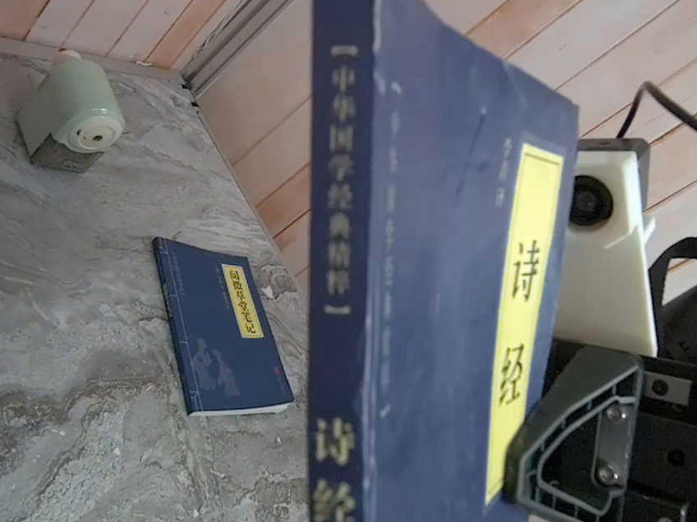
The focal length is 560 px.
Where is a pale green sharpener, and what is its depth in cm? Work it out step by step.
Location: (73, 121)
Edges: (39, 166), (104, 72)
Size in pixels = √((104 − 39)² + (166 − 72)²) = 114 px
Physical size ≈ 9.9 cm
Distance = focal length × physical size / size in pixels = 560 × 9.9 / 114 = 48.6 cm
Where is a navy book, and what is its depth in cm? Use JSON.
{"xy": [441, 135], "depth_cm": 10.2}
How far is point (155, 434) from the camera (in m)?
0.475
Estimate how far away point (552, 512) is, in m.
0.173
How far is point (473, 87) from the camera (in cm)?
11.4
